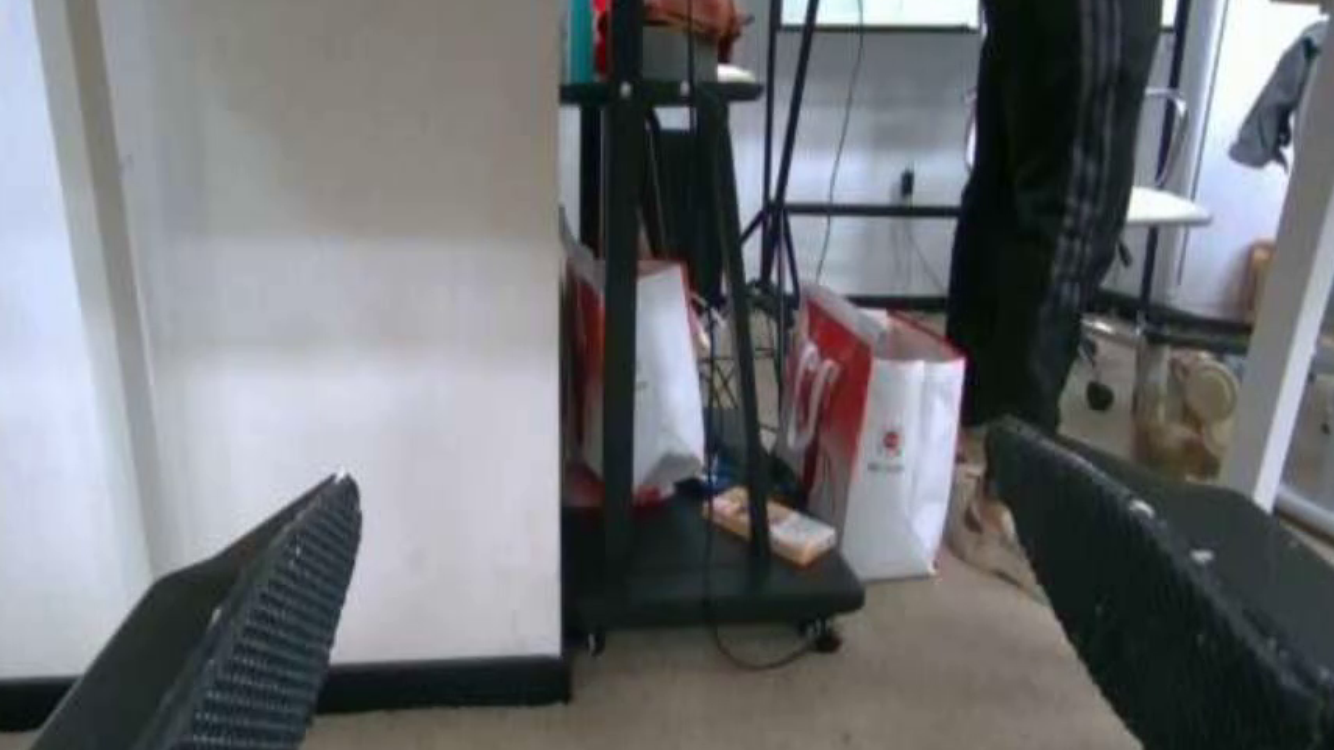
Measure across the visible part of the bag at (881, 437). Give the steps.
Actual span ~ 29.4 cm
Edge pixels: (781, 425), (954, 447)
Apparent span = sqrt((954 - 781)**2 + (447 - 425)**2) = 174 px
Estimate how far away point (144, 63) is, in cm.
73.4
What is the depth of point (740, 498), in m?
1.21
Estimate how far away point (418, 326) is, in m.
0.82
